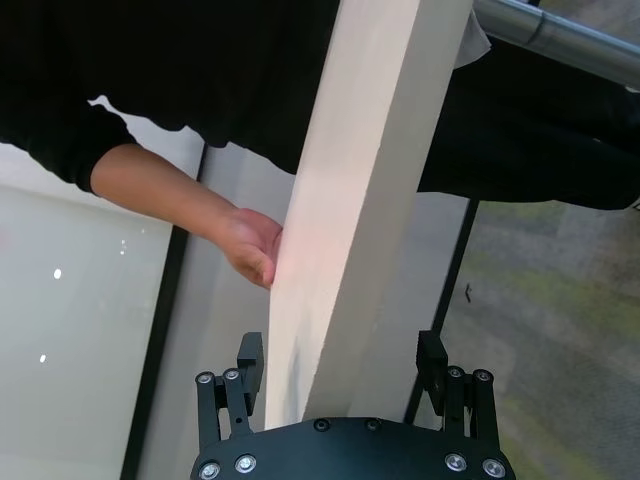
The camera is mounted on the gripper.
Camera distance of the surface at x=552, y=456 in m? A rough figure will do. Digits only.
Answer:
0.93
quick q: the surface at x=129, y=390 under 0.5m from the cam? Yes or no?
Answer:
no
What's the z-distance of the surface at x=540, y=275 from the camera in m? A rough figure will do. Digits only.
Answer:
1.09
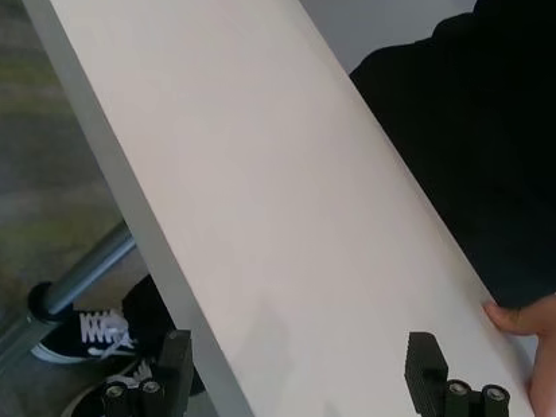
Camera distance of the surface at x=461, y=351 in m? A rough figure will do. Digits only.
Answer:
0.37
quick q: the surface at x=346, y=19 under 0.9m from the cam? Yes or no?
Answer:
no
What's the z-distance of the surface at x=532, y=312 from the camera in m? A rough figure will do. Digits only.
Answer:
0.45
